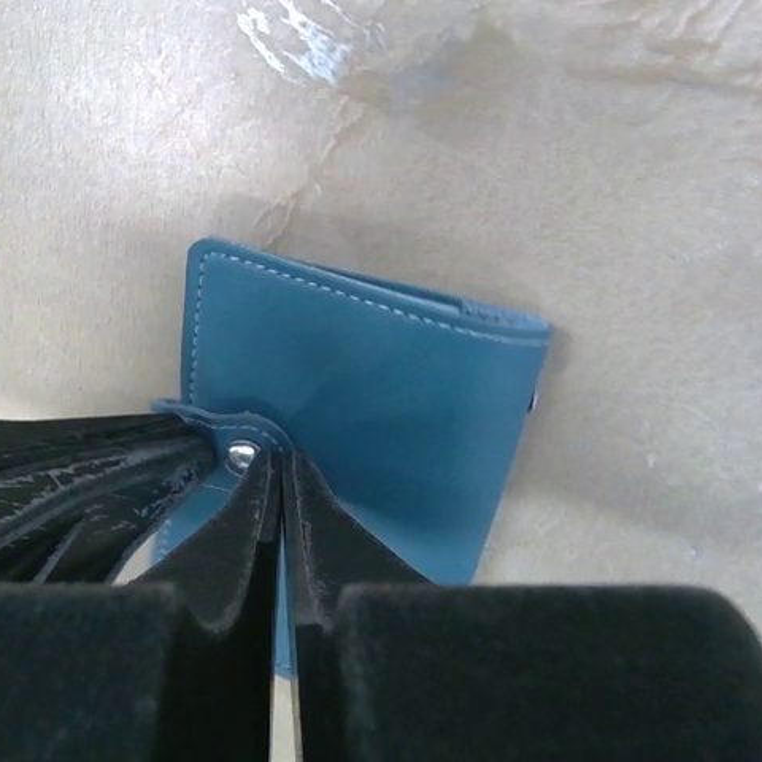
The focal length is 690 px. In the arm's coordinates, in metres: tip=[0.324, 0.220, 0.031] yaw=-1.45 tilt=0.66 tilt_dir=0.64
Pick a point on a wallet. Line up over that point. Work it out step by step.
Wallet: at (365, 372)
Where the gripper would land: (312, 428)
Offset right in the picture: about 0.018 m
Offset up in the picture: about 0.021 m
Picture right, in the arm's axes = (cos(yaw), sin(yaw)) = (cos(-1.45), sin(-1.45)) = (0.121, -0.993)
Picture up, in the arm's axes = (-sin(yaw), cos(yaw)) = (0.993, 0.121)
Move = offset right * picture right + offset up * picture up = 0.018 * (0.121, -0.993) + 0.021 * (0.993, 0.121) = (0.023, -0.015) m
Target = tip + move = (0.324, 0.220) + (0.023, -0.015) = (0.347, 0.205) m
Distance to move = sqrt(0.023^2 + (-0.015)^2) = 0.027 m
Lined up before moving (within 0.02 m)? 0.027 >= 0.02, so no
